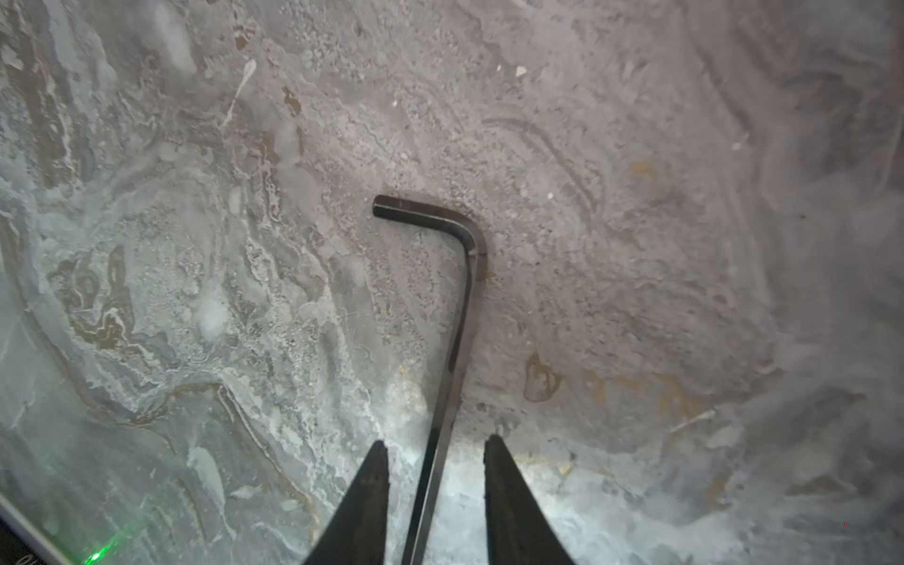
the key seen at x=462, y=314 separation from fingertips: 4.6 cm
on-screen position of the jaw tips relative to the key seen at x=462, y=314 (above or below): below
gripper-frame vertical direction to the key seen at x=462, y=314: up
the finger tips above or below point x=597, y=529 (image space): above
